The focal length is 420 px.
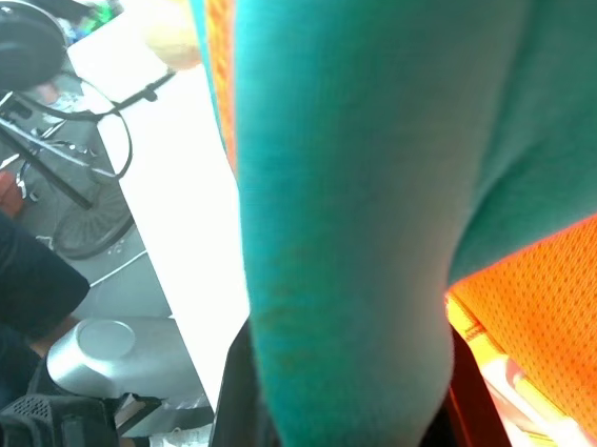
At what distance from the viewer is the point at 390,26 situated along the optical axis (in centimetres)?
4.6

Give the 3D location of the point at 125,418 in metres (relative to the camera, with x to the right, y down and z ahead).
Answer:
(-0.172, 0.194, 0.411)

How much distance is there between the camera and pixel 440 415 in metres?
0.062

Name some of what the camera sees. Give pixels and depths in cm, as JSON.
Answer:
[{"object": "teal fabric strap", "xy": [345, 239], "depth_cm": 5.4}]

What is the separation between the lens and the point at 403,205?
0.055 m

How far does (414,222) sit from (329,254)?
0.013 meters

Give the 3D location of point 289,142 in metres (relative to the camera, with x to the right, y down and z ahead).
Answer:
(-0.001, -0.010, 0.051)

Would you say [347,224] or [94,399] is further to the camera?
[94,399]

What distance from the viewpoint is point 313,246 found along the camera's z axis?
0.175 feet

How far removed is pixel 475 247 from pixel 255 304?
0.122 feet

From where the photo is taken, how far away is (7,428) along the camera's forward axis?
0.278 m

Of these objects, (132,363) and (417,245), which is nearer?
(417,245)

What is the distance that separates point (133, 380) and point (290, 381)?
15.70 inches

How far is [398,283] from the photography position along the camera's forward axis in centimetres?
5.8

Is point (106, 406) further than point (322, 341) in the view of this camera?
Yes

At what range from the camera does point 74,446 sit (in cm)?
30.7

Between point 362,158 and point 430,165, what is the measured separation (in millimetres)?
10

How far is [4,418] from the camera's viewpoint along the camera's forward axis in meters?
0.287
